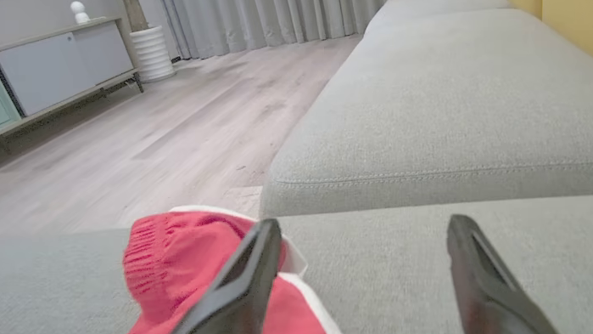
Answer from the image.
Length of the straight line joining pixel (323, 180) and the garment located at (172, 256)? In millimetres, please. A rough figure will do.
351
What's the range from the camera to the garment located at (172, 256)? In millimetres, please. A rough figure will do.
204
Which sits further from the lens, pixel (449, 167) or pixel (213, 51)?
pixel (213, 51)
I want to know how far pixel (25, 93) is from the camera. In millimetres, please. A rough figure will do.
2250
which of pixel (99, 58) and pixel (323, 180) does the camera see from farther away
pixel (99, 58)
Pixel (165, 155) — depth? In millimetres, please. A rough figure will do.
1798
